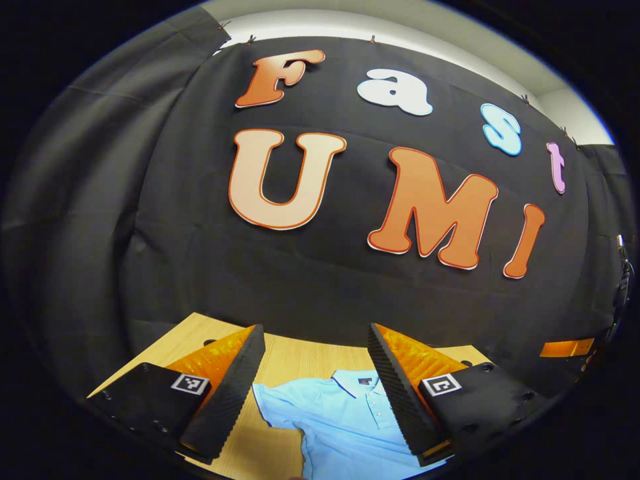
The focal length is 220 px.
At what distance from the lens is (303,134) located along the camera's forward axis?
52.3 cm

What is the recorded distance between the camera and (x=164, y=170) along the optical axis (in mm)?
518

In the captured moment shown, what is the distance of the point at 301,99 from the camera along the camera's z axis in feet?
1.694

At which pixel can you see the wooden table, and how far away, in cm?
[305,360], 51.8 cm

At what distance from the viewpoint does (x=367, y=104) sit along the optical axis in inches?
20.29

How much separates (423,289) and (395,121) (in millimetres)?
577

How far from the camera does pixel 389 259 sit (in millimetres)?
559

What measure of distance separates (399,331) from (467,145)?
28.58 inches

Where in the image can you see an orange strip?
[565,347]

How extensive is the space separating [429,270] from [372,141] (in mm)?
446

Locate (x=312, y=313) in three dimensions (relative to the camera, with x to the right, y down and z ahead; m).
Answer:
(-0.023, 0.249, 0.601)

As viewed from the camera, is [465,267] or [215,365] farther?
[465,267]

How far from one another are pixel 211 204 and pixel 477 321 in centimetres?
102.4

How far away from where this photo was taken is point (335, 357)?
0.554m

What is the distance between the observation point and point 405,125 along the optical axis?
51.3 centimetres

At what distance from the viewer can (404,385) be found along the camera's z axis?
0.235ft

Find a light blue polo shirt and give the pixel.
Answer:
(331, 420)

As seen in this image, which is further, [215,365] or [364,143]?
[364,143]

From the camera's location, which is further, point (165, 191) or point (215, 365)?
point (165, 191)

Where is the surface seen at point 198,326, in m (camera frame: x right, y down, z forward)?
(-0.383, 0.307, 0.542)
